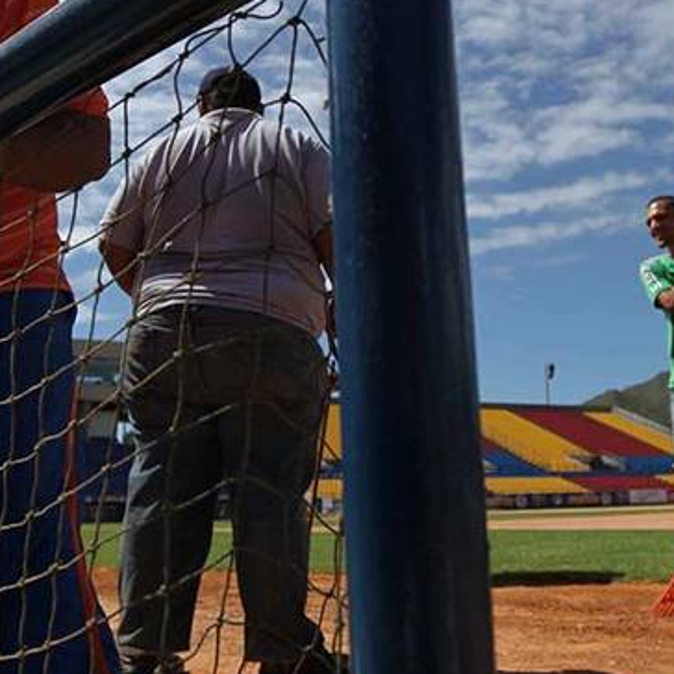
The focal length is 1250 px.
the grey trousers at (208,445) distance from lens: 3.59 meters.
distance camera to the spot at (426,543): 1.30 meters.
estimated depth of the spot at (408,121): 1.34 meters.
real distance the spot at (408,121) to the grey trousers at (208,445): 2.37 meters.
